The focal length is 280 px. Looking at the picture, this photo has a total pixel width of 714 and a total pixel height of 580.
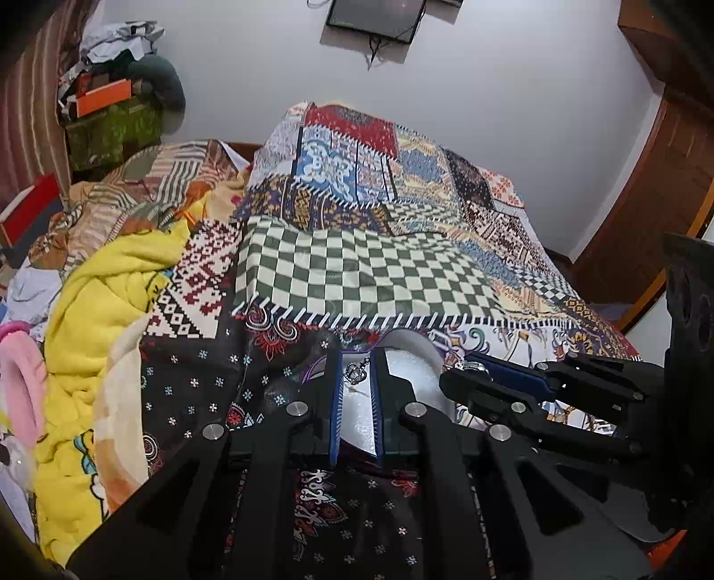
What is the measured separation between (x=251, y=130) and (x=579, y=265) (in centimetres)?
248.3

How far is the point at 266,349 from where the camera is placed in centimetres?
16.9

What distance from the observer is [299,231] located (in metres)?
0.257

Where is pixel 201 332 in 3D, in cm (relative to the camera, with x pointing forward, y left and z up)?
(17.1, 11.1, -3.2)

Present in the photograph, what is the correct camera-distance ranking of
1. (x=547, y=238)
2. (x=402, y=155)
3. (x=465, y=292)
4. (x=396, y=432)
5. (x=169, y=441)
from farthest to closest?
(x=547, y=238), (x=402, y=155), (x=465, y=292), (x=169, y=441), (x=396, y=432)

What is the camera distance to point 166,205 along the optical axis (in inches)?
21.89

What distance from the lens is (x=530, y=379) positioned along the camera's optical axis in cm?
11.4

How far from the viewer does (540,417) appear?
8.4cm

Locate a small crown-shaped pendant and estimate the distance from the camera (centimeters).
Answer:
(355, 371), 17.2 centimeters

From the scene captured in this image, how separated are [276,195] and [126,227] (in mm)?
378

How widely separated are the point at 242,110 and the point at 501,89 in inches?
54.27

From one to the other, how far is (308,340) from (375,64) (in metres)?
1.366

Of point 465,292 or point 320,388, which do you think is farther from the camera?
point 465,292

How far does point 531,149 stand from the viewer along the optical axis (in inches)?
50.04

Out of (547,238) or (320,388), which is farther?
(547,238)

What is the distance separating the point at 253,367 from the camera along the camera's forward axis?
15.8 centimetres

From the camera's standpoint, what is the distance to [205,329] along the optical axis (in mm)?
173

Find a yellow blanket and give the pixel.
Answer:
[103, 312]

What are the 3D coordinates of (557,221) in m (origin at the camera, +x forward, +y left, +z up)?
(1.648, -1.521, 0.507)
